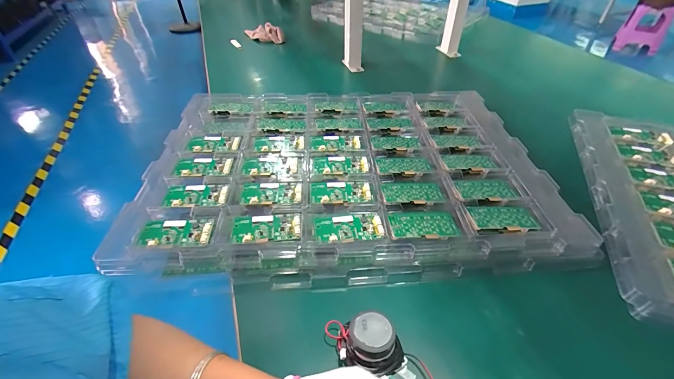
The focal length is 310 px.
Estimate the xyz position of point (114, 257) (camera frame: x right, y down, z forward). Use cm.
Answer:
(-27.7, 8.5, 38.9)

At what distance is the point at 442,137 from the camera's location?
24.13 inches

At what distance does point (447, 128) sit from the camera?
2.090 feet

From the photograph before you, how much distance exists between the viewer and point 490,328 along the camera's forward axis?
1.252 ft

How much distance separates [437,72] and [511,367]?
3.036ft

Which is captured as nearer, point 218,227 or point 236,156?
point 218,227

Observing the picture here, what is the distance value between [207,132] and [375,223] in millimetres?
389

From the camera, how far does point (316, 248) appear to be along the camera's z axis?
0.420m

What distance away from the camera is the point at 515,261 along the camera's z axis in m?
0.433

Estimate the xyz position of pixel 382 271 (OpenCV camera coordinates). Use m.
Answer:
(0.060, 0.109, 0.417)

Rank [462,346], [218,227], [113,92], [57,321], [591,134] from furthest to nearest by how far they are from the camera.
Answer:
[113,92] → [591,134] → [218,227] → [462,346] → [57,321]

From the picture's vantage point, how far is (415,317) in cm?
39.7

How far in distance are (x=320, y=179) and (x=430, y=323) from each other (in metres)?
0.269

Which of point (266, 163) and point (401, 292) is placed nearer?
point (401, 292)

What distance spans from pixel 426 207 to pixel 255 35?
971 mm

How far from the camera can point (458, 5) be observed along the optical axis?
0.919m

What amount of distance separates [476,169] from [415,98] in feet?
0.856

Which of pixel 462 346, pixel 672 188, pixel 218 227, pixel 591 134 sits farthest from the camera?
pixel 591 134

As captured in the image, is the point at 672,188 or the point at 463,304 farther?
the point at 672,188

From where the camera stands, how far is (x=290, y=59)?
120.0 cm

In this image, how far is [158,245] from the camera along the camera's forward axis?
0.411m

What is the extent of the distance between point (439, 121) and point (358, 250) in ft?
1.265

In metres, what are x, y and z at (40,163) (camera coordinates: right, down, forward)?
(-1.614, -0.143, 1.704)
